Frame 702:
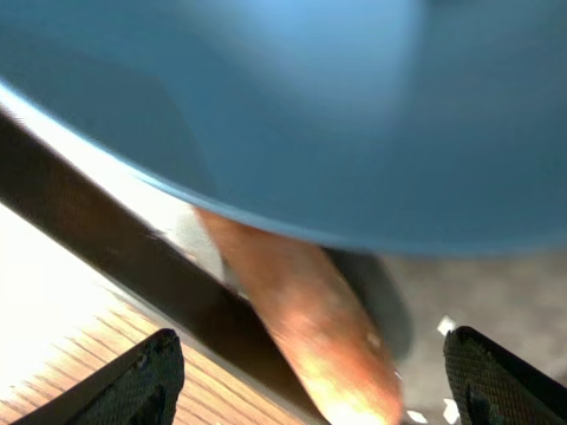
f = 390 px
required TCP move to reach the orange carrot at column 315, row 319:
right: 0.2 cm, up: 0.3 cm, forward: 0.7 cm
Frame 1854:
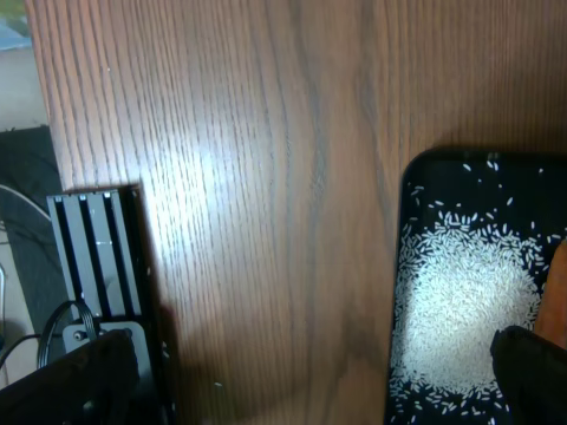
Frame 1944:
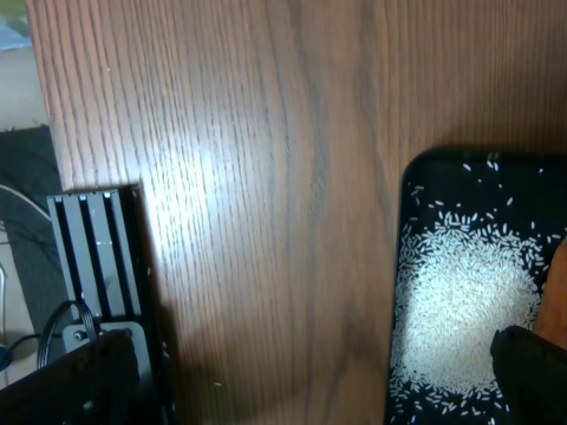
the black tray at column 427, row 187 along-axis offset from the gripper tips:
20.2 cm
